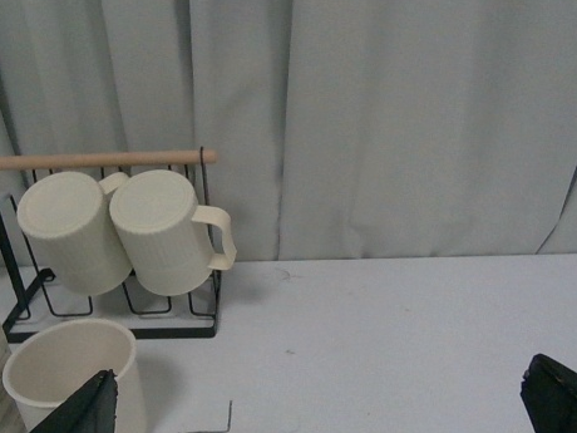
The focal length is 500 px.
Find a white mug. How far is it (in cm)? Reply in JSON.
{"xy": [62, 213], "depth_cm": 42.4}
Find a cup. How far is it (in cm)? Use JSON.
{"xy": [159, 217], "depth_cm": 42.3}
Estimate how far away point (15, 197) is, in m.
0.531
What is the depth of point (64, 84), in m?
0.492
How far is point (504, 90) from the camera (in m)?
0.512
